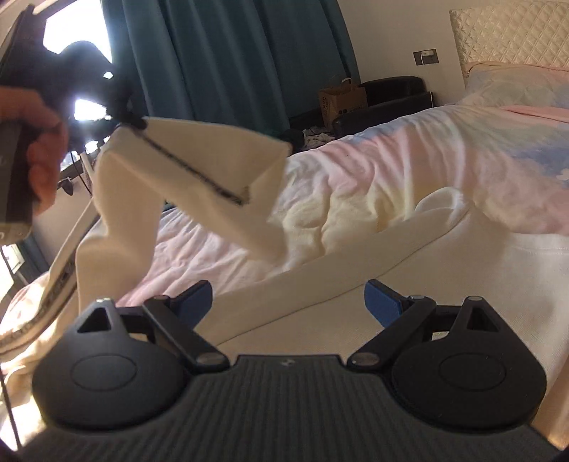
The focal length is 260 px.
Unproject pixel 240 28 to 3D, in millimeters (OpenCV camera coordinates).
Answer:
(-309, -1181, 1280)

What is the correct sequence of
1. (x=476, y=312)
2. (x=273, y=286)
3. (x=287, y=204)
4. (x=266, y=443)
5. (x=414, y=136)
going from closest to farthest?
1. (x=266, y=443)
2. (x=476, y=312)
3. (x=273, y=286)
4. (x=287, y=204)
5. (x=414, y=136)

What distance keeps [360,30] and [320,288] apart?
1840 mm

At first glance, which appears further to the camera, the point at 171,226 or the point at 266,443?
the point at 171,226

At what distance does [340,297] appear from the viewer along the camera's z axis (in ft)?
0.746

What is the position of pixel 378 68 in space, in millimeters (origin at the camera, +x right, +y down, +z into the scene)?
(582, -1023, 1486)

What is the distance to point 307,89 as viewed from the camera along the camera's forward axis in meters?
1.589

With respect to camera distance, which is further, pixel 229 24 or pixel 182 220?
pixel 229 24

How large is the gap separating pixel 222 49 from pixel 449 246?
160.1 cm

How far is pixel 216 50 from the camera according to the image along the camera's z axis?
1.287 metres

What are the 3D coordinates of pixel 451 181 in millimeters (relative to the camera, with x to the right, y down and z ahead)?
(256, -65, 362)

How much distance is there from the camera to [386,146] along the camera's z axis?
1.712 feet

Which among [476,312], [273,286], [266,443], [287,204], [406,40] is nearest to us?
[266,443]

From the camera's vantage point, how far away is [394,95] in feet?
4.406

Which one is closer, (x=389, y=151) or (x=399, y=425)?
(x=399, y=425)

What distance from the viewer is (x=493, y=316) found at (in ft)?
0.220

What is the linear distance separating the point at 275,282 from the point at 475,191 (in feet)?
1.036

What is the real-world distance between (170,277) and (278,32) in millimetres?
1646

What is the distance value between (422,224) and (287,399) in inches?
9.75

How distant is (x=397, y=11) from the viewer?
104.7 centimetres

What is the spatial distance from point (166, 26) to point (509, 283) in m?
1.799

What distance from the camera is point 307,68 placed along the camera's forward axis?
5.051 ft

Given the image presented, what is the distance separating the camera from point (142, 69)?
45.06 inches
